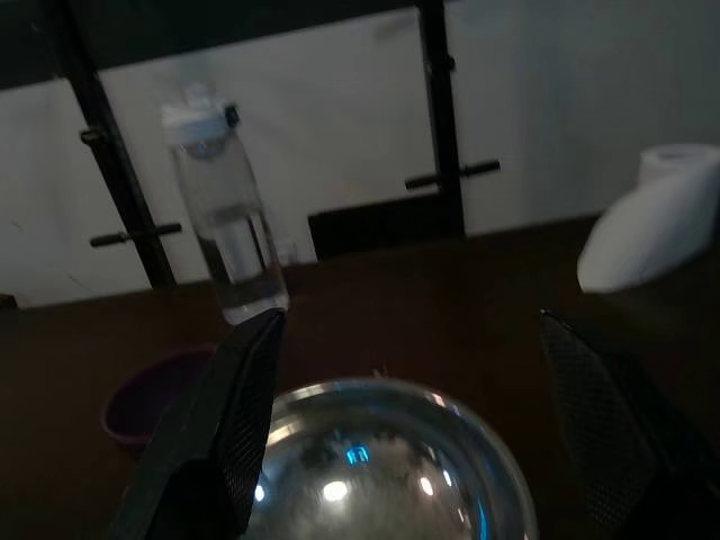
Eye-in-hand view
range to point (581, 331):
9.1 cm
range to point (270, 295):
46.8 cm
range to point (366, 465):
26.0 cm
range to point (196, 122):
37.7 cm
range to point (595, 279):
43.3 cm
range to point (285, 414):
28.0 cm
